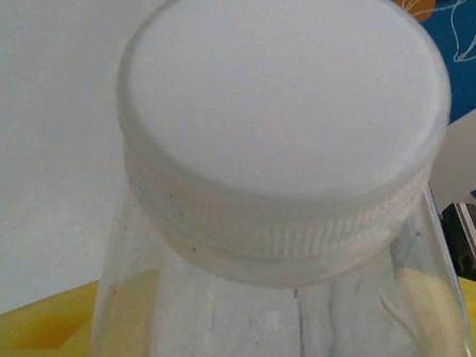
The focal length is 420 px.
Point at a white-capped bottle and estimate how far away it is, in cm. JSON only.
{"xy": [278, 257], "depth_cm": 5.9}
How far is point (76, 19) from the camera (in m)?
0.55
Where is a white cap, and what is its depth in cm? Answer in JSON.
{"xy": [283, 94], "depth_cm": 6.1}
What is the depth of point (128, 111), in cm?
5.9
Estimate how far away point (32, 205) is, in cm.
39.7
